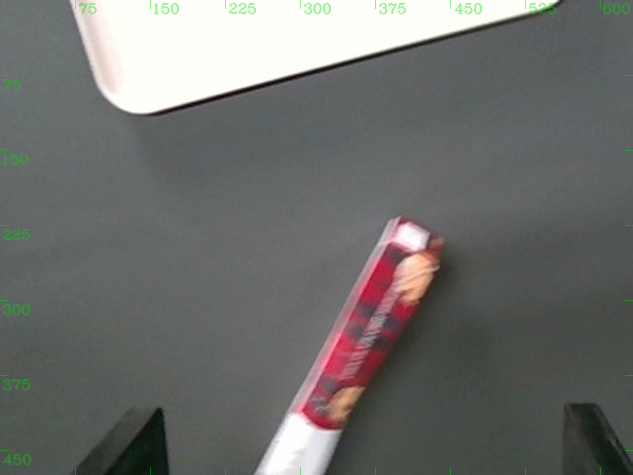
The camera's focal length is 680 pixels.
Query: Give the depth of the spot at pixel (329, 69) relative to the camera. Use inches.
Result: About 21.0 inches
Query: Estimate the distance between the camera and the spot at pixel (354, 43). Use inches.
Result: About 20.8 inches
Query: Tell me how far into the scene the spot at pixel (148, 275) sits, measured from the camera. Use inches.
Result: About 23.5 inches
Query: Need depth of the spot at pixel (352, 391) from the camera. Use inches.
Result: About 19.6 inches
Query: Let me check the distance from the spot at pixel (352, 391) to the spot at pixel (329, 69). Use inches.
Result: About 9.7 inches
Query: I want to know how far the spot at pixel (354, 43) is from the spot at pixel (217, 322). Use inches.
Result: About 10.2 inches
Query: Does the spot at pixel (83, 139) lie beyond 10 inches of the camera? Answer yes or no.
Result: Yes
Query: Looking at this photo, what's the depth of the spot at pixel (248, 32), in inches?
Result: About 21.3 inches
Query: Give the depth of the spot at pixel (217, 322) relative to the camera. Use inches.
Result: About 23.6 inches
